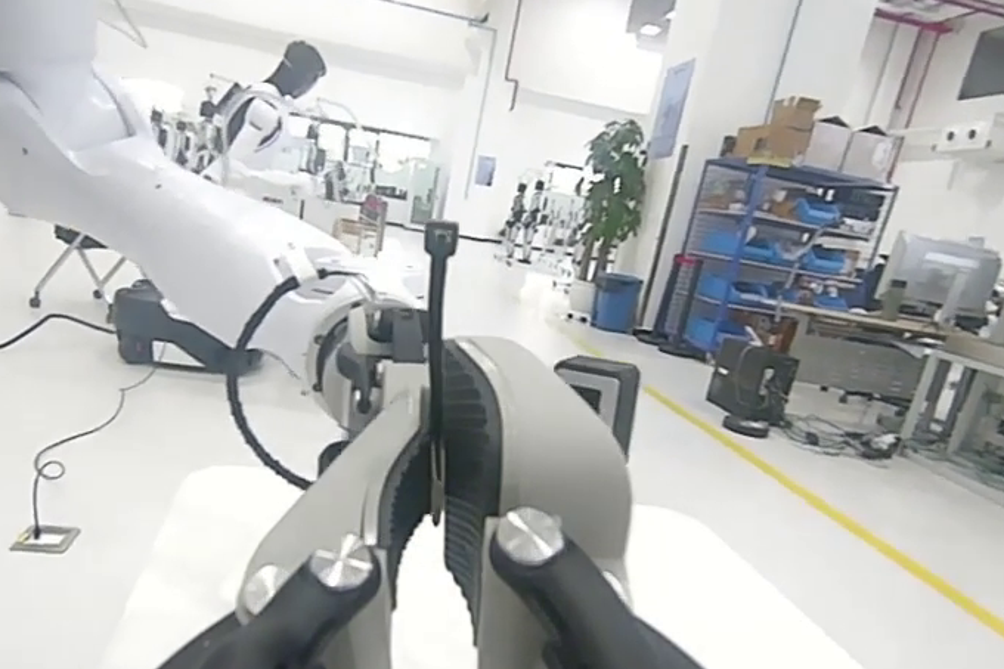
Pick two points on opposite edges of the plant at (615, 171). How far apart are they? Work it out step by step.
Actual span: about 122.0 cm
Edge pixels: (608, 265), (620, 121)
Apparent span = sqrt((620 - 608)^2 + (265 - 121)^2) = 144 px
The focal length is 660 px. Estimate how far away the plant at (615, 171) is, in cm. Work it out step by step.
Distance from the camera = focal length * actual span / apparent span = 660 * 122.0 / 144 = 559.2 cm
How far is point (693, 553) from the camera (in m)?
0.701
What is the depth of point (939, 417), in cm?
374.2
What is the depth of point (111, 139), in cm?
47.7
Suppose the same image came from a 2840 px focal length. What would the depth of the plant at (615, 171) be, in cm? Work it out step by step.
Distance from the camera = focal length * actual span / apparent span = 2840 * 122.0 / 144 = 2406.1 cm
